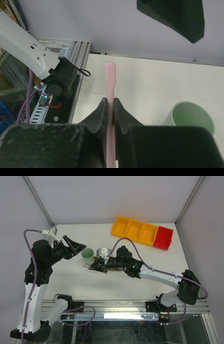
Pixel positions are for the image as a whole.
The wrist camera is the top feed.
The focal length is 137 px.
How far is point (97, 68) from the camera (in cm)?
55.4
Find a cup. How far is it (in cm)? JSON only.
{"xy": [191, 117], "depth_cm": 31.6}
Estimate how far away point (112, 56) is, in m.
0.608
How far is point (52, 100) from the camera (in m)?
0.446
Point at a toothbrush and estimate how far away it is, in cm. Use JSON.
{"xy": [110, 75], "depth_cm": 12.2}
